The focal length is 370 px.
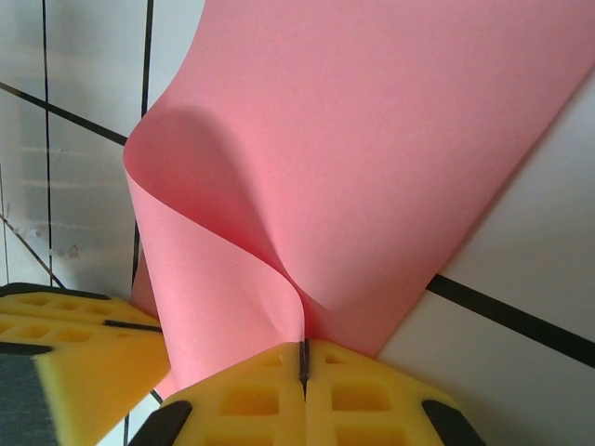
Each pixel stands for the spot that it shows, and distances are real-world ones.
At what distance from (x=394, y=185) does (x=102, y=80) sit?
134 millimetres

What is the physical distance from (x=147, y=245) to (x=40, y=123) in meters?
0.147

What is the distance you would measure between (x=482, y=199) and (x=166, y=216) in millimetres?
81

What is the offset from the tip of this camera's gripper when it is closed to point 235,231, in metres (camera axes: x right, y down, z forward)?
(-0.019, -0.033, 0.006)

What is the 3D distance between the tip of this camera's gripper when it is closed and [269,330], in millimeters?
12

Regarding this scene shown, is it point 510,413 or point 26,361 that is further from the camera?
point 26,361

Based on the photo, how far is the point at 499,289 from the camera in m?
0.065

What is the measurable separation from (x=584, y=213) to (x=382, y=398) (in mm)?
46

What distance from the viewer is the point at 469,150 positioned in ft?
0.212

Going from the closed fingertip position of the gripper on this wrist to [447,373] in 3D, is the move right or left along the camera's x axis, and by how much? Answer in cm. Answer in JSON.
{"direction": "right", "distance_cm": 2.8}

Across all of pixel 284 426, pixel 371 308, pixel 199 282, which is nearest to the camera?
pixel 284 426

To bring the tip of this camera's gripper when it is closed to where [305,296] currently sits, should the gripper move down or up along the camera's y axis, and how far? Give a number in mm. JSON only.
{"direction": "up", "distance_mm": 17}

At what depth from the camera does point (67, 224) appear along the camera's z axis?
0.196 meters

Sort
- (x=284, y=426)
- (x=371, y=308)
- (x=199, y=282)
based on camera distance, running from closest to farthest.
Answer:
(x=284, y=426) → (x=371, y=308) → (x=199, y=282)

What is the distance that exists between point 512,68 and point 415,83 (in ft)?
0.053

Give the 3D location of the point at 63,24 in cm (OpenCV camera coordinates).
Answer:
(-10.6, -9.2, 16.6)

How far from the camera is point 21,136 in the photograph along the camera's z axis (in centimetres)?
22.7

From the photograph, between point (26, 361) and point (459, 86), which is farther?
point (26, 361)

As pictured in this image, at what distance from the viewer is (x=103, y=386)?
112mm

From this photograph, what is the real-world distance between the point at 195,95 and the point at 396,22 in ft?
0.195

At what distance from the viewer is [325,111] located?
0.267ft

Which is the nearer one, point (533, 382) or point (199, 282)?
point (533, 382)

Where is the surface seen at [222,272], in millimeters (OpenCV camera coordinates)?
(-20, 12, 100)

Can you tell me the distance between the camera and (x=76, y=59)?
6.38 inches

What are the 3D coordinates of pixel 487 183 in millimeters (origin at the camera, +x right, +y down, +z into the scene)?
(33, -8, 64)

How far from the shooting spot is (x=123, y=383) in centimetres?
11.7

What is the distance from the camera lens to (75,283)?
0.200 metres
